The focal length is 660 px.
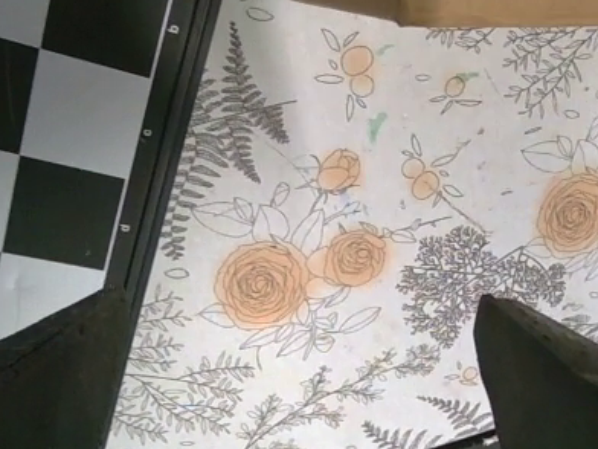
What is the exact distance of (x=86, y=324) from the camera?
0.13m

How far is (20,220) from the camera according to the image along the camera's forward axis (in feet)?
0.74

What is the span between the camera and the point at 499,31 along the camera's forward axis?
26.2 cm

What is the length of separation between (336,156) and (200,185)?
5.5 centimetres

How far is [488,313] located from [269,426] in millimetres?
187

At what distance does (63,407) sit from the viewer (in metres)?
0.12

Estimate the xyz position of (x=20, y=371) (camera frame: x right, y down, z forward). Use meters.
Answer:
(-0.041, 0.022, 0.098)

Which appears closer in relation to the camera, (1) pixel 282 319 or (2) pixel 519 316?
(2) pixel 519 316

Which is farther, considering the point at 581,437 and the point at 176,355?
the point at 176,355

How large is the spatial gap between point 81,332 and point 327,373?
0.19 metres

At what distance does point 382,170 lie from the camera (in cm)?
27.1

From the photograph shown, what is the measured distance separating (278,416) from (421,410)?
0.07 m

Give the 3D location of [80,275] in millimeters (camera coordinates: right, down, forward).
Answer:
(-79, 18, 237)

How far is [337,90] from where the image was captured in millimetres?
256

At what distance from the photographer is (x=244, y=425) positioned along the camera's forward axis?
30.0 cm

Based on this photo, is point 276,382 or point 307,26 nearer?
point 307,26

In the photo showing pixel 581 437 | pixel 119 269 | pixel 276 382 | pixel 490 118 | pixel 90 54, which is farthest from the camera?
pixel 276 382

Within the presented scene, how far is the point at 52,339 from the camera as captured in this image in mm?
111

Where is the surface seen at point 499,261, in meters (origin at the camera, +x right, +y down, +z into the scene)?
(0.092, 0.017, 0.300)

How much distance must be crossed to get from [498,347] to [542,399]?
0.081ft

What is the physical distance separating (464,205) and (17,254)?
0.18m

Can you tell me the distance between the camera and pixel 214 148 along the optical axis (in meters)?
0.25

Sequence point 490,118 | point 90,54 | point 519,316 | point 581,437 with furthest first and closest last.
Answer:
point 490,118, point 90,54, point 519,316, point 581,437
